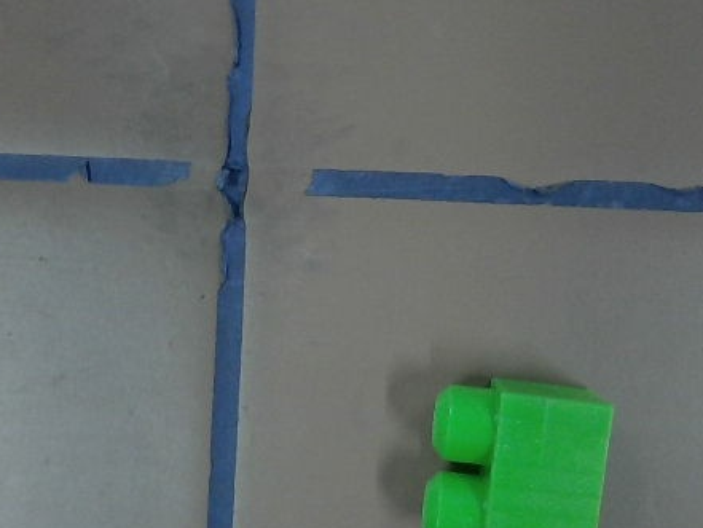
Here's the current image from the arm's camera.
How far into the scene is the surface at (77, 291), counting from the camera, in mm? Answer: 289 millimeters
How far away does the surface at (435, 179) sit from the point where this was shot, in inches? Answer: 11.0 inches
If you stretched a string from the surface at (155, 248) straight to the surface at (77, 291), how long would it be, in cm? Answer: 3.5 centimeters
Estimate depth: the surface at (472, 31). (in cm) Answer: 27.6 centimeters
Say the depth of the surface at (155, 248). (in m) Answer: 0.287 meters
